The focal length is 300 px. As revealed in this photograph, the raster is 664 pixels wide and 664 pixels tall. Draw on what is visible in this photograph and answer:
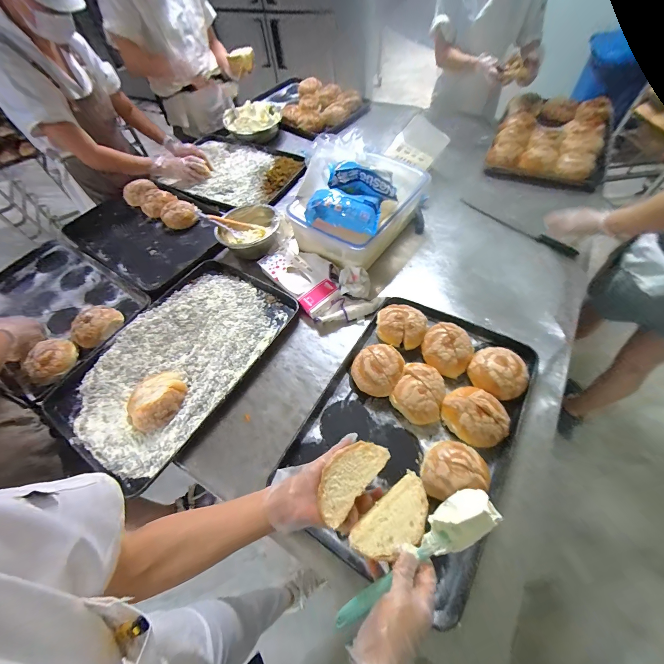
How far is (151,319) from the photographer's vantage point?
844 mm

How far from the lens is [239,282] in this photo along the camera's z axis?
91.7 cm

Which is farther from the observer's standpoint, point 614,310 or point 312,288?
point 614,310

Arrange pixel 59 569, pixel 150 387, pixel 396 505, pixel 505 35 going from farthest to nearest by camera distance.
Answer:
pixel 505 35, pixel 150 387, pixel 396 505, pixel 59 569

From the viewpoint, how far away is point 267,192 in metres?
1.168

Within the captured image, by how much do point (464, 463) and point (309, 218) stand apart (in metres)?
0.691

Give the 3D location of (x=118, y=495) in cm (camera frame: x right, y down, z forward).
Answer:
(-24.9, 19.0, 35.2)

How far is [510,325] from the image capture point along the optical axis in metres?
0.788

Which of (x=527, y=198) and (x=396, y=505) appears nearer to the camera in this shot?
(x=396, y=505)

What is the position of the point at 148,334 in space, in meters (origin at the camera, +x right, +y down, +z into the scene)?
(-0.496, 0.007, 0.818)

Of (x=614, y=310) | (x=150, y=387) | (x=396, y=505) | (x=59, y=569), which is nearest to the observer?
(x=59, y=569)

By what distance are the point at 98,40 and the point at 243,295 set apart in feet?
4.799

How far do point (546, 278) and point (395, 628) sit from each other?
882mm

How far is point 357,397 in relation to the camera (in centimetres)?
72.4

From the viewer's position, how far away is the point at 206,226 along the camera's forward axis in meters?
1.072

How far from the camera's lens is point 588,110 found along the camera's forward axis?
3.754 feet

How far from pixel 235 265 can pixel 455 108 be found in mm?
1325

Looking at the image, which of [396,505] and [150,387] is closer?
[396,505]

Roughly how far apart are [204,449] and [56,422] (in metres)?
0.396

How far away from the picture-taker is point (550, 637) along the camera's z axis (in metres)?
1.070

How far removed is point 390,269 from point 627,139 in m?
1.816

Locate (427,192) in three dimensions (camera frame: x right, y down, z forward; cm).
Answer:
(33.8, -49.3, 107.0)

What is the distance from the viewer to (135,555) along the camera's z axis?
0.363 meters
